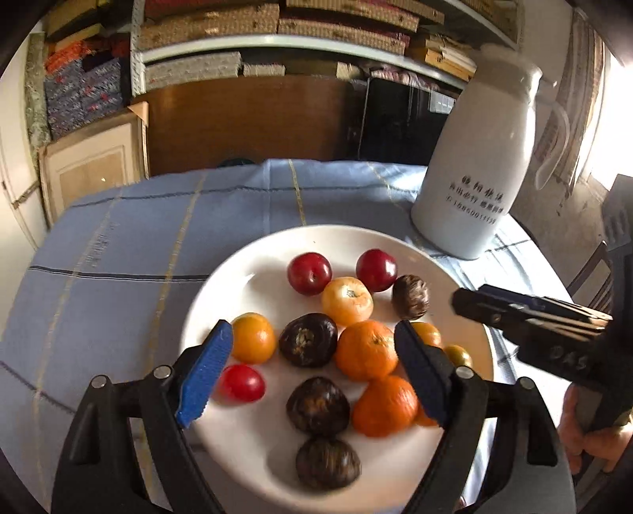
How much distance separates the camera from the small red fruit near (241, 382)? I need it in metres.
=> Somewhere near 0.135 m.
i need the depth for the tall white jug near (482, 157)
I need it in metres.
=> Approximately 0.214 m.
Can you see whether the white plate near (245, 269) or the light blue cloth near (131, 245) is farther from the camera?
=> the light blue cloth
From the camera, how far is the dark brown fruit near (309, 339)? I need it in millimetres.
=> It's roughly 168 mm from the lens.
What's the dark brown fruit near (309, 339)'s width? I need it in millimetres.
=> 41 mm wide.
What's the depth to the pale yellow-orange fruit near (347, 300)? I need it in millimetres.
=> I'd say 184 mm.
